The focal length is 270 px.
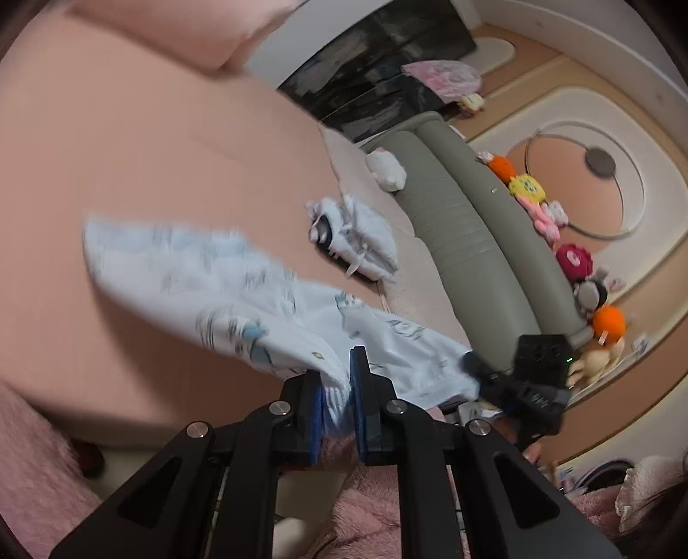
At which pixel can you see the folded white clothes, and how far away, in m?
(364, 239), 0.587 m

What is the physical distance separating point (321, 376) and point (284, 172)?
0.608m

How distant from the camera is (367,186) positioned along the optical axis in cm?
104.0

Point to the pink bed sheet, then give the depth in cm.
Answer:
(145, 160), 28.9 cm

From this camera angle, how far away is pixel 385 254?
61.9 cm

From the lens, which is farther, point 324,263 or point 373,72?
point 373,72

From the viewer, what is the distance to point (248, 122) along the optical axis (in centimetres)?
59.6

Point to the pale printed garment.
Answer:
(237, 296)

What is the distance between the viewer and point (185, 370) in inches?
9.06

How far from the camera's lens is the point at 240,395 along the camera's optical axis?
0.265 meters

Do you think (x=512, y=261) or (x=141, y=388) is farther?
(x=512, y=261)

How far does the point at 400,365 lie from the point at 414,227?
111.1cm

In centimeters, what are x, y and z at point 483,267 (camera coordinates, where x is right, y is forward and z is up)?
(55.9, 98.6, 4.8)

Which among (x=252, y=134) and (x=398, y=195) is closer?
(x=252, y=134)

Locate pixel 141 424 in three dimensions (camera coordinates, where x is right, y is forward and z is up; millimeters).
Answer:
(-181, 166, -130)

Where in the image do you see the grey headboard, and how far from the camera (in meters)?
[456, 222], 1.107 meters

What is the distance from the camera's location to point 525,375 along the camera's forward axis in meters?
0.209

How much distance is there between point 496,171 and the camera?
1109 mm

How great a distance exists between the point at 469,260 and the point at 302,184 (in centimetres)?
73.3

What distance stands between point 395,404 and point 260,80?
1.211 meters

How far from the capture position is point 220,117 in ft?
1.633
